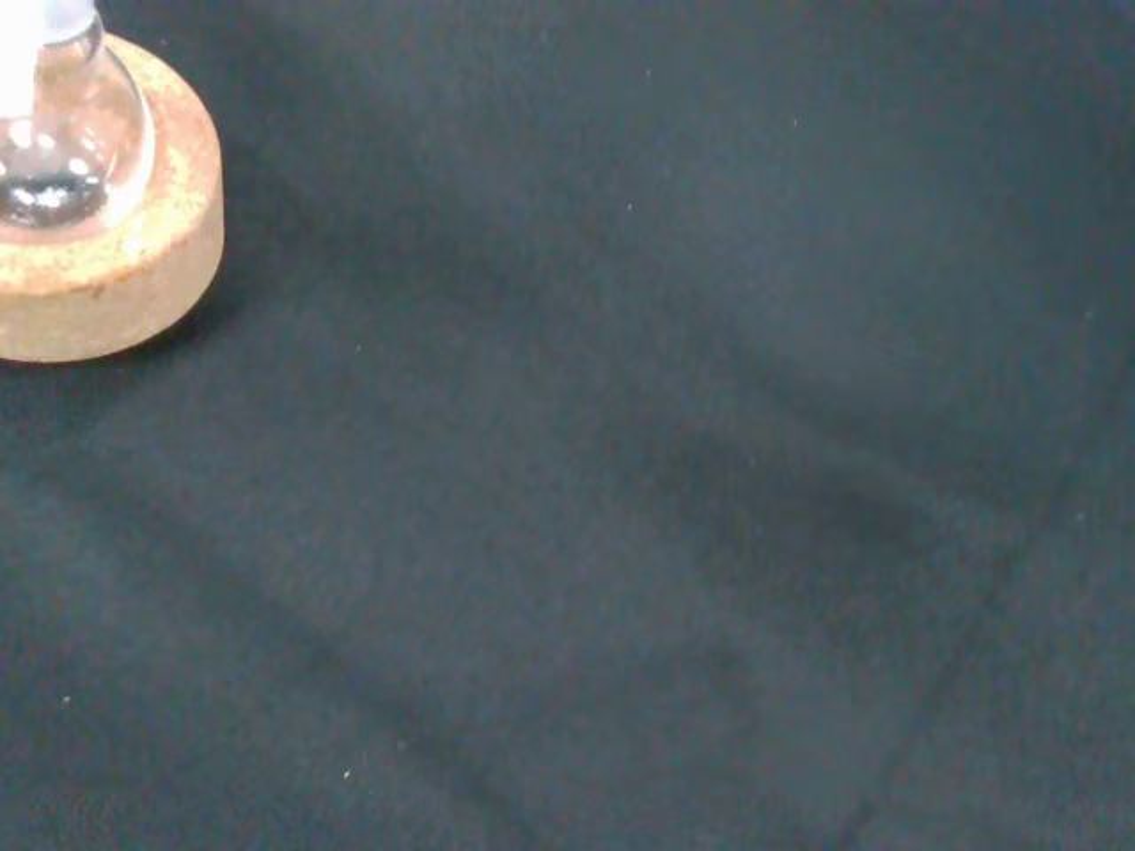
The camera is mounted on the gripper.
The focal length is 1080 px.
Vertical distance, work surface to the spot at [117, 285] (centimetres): 2.5
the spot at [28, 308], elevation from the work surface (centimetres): 2.2
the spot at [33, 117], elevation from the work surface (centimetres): 5.2
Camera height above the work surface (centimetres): 23.8
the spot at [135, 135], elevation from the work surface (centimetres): 3.9
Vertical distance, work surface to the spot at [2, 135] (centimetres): 4.9
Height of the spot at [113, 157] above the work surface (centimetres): 3.9
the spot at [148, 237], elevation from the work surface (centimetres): 2.9
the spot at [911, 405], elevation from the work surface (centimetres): 0.0
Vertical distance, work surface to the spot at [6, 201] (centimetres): 3.7
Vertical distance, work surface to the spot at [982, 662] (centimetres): 0.0
